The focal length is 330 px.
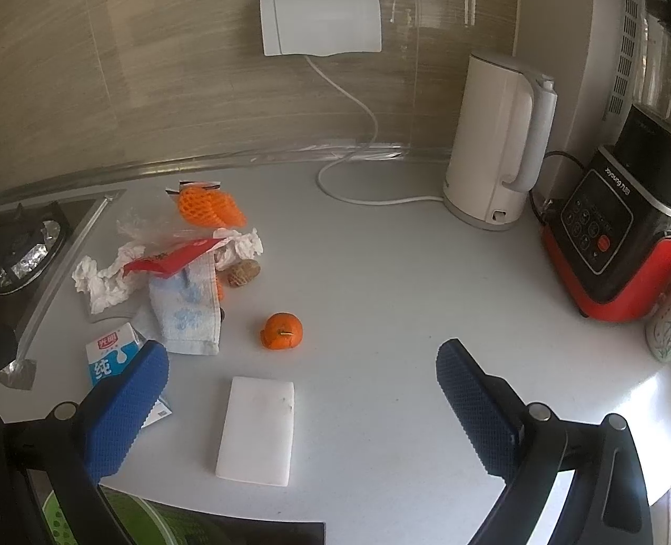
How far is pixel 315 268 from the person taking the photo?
1.355 feet

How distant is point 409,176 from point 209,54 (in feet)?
1.38

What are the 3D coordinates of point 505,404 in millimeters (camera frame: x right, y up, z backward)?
(46, -35, -73)

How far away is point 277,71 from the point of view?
1.557 ft

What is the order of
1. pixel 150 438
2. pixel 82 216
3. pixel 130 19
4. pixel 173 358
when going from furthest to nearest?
pixel 82 216 → pixel 130 19 → pixel 173 358 → pixel 150 438

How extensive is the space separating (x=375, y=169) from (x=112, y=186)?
0.56 metres

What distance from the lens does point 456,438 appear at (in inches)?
10.46

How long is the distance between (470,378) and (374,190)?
47.5cm

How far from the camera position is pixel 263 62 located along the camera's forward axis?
1.507 ft

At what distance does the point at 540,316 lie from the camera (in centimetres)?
35.7

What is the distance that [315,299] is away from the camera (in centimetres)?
37.9

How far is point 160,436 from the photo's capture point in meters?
0.26

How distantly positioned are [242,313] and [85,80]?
56.9cm

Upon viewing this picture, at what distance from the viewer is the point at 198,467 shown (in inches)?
9.45

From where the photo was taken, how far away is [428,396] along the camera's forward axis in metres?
0.30

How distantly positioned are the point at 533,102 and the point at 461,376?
13.82 inches

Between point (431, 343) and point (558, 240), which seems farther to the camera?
point (558, 240)

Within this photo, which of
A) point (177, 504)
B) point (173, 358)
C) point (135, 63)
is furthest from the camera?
point (135, 63)

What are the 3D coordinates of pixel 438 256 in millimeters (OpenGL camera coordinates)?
(141, 20, -429)

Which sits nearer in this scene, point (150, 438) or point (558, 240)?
point (150, 438)

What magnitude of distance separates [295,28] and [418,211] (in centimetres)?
34.4

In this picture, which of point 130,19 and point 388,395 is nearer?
point 388,395

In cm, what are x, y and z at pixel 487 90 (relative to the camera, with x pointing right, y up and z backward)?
(20.7, 23.1, -34.4)
